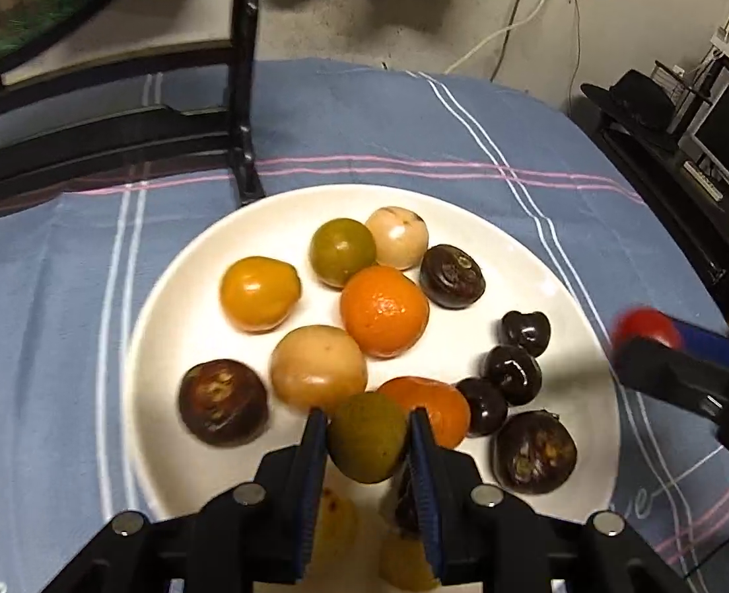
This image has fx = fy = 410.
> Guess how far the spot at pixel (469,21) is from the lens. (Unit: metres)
0.810 m.
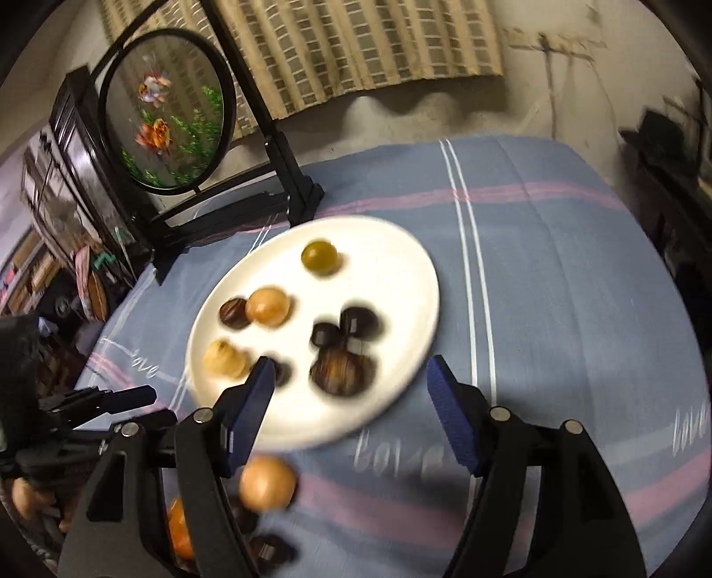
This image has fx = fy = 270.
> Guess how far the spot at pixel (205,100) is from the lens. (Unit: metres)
0.268 m.
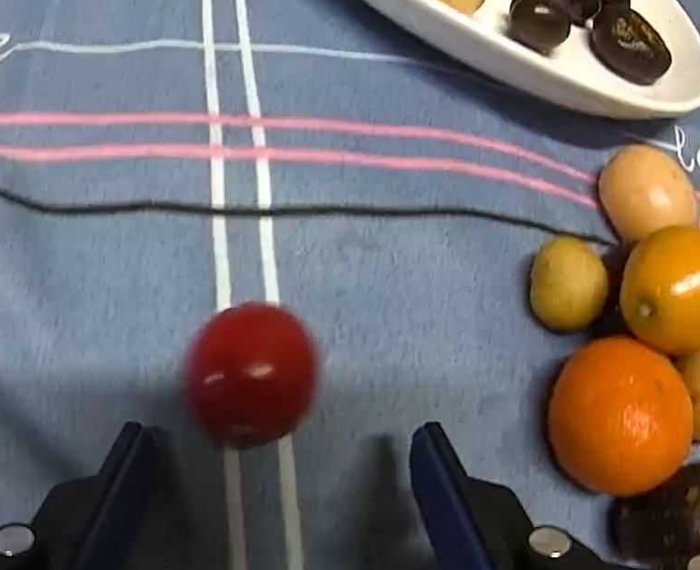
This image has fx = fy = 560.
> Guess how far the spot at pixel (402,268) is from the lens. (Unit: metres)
0.164 m.
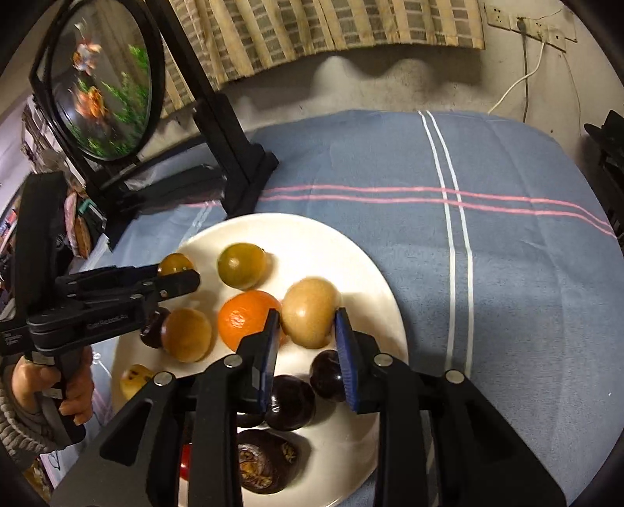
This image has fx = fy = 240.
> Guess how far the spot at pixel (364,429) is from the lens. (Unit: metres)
0.100 m.
